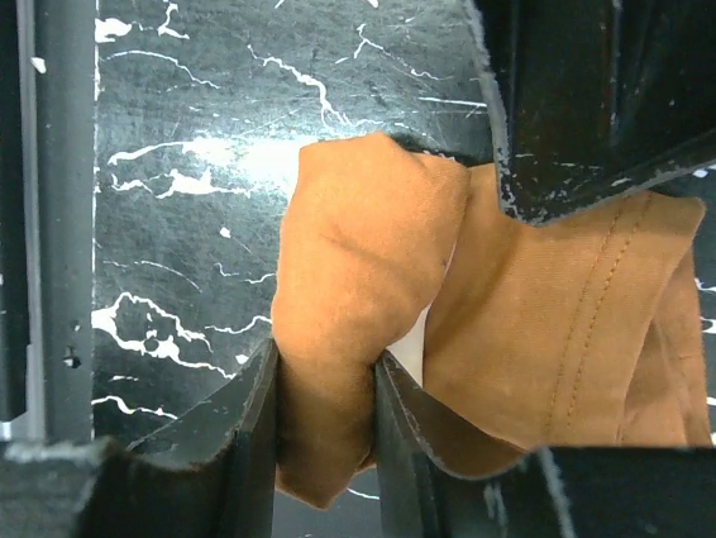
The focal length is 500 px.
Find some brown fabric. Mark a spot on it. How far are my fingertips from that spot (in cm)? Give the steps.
Where the fingertips would meet: pixel (329, 359), depth ≈ 14.9 cm
Brown fabric: pixel (564, 324), depth ≈ 13.2 cm
Ahead = object depth - fingertip depth = 13.2 - 14.9 = -1.7 cm
Right of the fingertips ≈ 6.3 cm
Down from the fingertips ≈ -1.1 cm
Total distance = sqrt(ahead^2 + right^2 + down^2) = sqrt((-1.7)^2 + 6.3^2 + (-1.1)^2) = 6.6 cm
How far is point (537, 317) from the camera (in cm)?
13.5
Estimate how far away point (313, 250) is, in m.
0.125
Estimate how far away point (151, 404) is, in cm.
20.2
